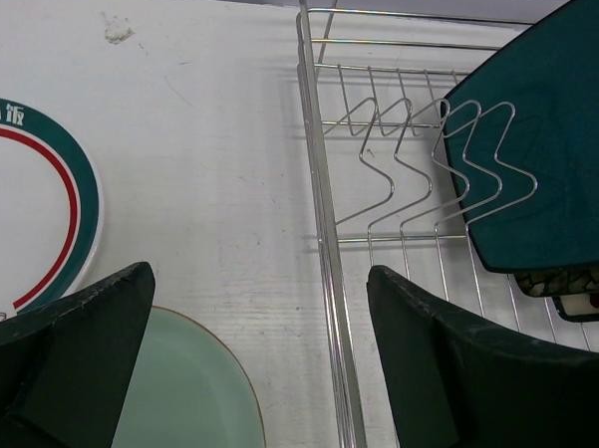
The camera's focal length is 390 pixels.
Q: Which is closest to the gripper fingers — the teal plate seen at x=190, y=409 or the rack seen at x=374, y=88? Format: JSON
A: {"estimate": "teal plate"}
Q: How far is the white teal-rimmed plate seen at x=31, y=182 beyond where the jaws currently end, along the gripper axis? I need it in centimeters. Format: JSON
A: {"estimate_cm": 13.8}
Q: The white teal-rimmed plate seen at x=31, y=182 is to the right of the end effector, true? Format: JSON
A: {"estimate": false}
